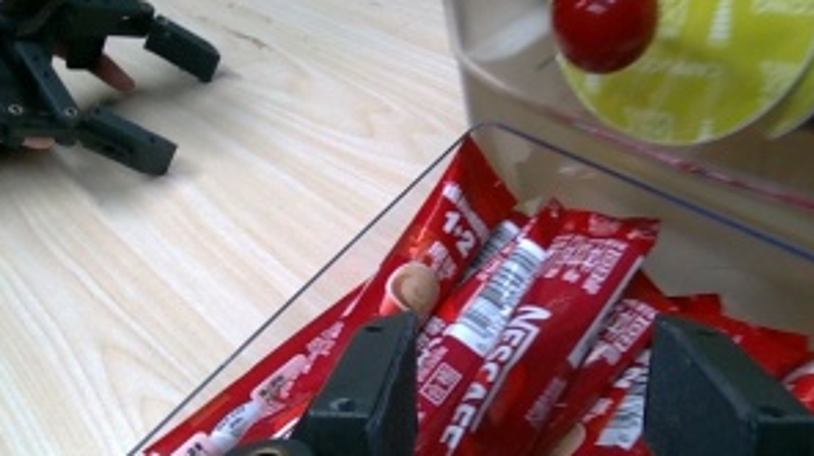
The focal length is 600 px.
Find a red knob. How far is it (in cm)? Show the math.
Pixel: (603, 17)
Edges: (554, 28), (653, 28)
Size in the image = 653 − 554 = 99 px
True size ≈ 1.6 cm
Depth = focal length × true size ÷ size in the image = 600 × 1.6 ÷ 99 = 9.7 cm
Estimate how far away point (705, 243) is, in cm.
14.8
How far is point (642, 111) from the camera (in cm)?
12.3
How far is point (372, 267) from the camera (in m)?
0.260
